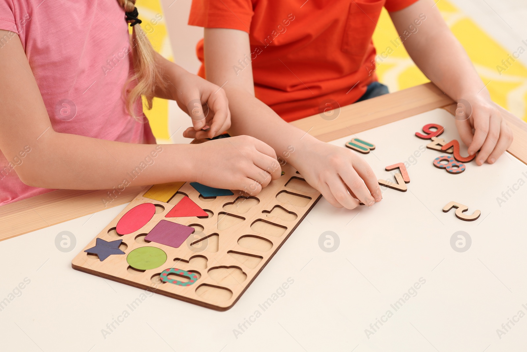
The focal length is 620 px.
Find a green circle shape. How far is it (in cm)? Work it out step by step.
Position in the image: (146, 258)
Edge pixels: (126, 259), (166, 256)
Size in the image = √((166 - 126)² + (259 - 256)²) = 40 px
True size ≈ 4.2 cm
Depth = focal length · true size / size in the image = 620 · 4.2 / 40 = 65.1 cm
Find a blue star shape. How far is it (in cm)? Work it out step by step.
Position in the image: (105, 248)
Edge pixels: (84, 251), (120, 245)
Size in the image = √((120 - 84)² + (251 - 245)²) = 36 px
True size ≈ 3.9 cm
Depth = focal length · true size / size in the image = 620 · 3.9 / 36 = 67.2 cm
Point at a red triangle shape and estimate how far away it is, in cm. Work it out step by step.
Position in the image: (186, 209)
Edge pixels: (165, 215), (208, 213)
Size in the image = √((208 - 165)² + (215 - 213)²) = 43 px
True size ≈ 5.0 cm
Depth = focal length · true size / size in the image = 620 · 5.0 / 43 = 72.1 cm
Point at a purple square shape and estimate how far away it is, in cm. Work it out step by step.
Position in the image: (169, 234)
Edge pixels: (146, 235), (193, 232)
Size in the image = √((193 - 146)² + (235 - 232)²) = 47 px
True size ≈ 5.2 cm
Depth = focal length · true size / size in the image = 620 · 5.2 / 47 = 68.6 cm
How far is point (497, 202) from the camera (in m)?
0.713
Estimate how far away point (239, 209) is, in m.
0.718
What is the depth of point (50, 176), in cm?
73.5
